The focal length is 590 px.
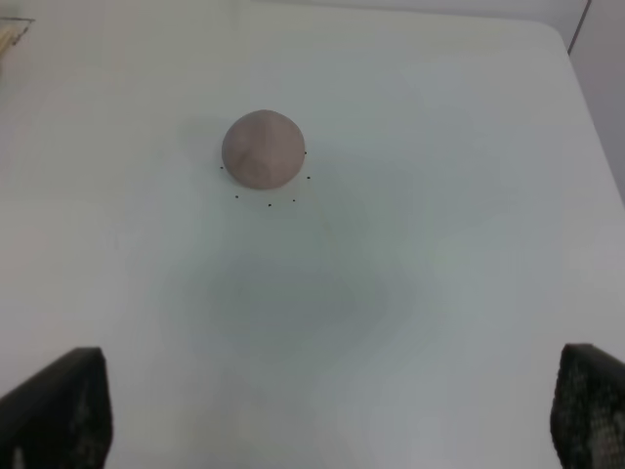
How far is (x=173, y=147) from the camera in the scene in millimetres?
540

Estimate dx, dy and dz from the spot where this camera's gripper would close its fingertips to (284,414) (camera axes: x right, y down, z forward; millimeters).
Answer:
(-22, 86, 266)

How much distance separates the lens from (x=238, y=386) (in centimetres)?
39.7

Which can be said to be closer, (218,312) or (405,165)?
(218,312)

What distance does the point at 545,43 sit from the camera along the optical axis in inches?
26.32

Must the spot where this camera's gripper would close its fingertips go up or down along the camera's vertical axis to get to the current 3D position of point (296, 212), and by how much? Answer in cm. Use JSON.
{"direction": "up", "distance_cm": 4.9}

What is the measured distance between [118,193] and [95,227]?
3.8 cm

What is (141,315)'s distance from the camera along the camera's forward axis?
42.8 cm

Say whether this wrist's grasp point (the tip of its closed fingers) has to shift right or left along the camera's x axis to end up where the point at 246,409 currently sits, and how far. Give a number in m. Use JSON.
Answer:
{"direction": "left", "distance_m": 0.047}

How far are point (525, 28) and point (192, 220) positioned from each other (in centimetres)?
45.4

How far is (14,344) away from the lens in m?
0.410

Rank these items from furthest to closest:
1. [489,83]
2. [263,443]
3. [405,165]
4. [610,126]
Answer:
1. [610,126]
2. [489,83]
3. [405,165]
4. [263,443]

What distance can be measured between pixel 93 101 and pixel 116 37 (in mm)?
107

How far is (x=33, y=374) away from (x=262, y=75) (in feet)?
1.785

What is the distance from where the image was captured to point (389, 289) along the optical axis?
451 millimetres

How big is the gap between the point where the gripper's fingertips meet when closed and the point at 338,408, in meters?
0.283

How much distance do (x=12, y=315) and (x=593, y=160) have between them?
501 millimetres

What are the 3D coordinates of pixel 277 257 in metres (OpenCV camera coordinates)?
(-0.029, 0.017, 0.466)

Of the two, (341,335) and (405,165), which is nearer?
(341,335)

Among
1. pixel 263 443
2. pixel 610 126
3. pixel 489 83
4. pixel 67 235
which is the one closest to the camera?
pixel 263 443

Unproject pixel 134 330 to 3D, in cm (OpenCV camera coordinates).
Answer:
(-12.7, 6.7, 42.0)

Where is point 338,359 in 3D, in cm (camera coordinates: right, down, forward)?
(1.6, 8.6, 41.2)

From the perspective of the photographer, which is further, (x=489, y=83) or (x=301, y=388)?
(x=489, y=83)

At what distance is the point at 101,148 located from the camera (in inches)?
21.07

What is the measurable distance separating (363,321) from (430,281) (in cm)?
6.5

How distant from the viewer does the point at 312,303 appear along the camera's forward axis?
0.440 meters

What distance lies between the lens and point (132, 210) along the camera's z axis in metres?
0.490
